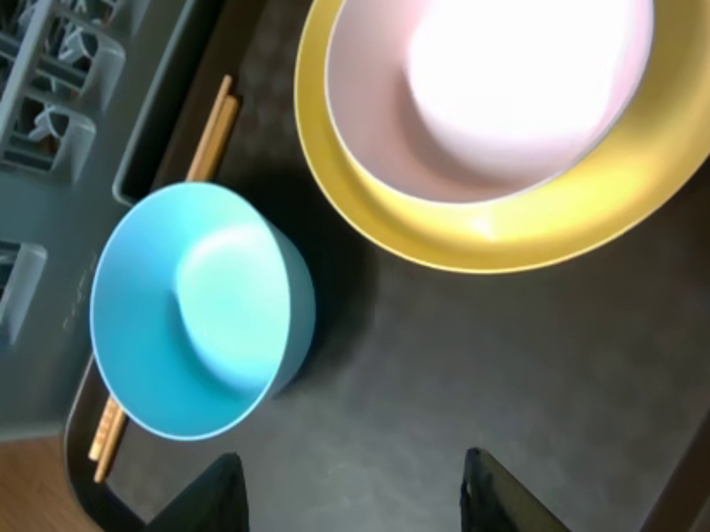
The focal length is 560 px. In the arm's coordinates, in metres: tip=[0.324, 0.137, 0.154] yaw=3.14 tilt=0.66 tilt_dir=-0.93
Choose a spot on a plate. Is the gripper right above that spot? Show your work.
Plate: at (517, 234)
Spot straight below the gripper: (504, 405)
Gap right in the picture ≈ 0.008 m
Gap up in the picture ≈ 0.073 m
Picture right, in the arm's axes = (cos(yaw), sin(yaw)) = (cos(3.14), sin(3.14)) = (-1.000, 0.002)
Picture up, in the arm's axes = (-sin(yaw), cos(yaw)) = (-0.002, -1.000)
Move = gap right · picture right + gap up · picture up = 0.008 · (-1.000, 0.002) + 0.073 · (-0.002, -1.000) = (-0.008, -0.073) m
New position = tip + move = (0.324, 0.137) + (-0.008, -0.073) = (0.316, 0.064) m
Length of the move = √((-0.008)² + (-0.073)²) = 0.073 m
Lined up (within 0.02 m)? 0.073 ≥ 0.02, so no
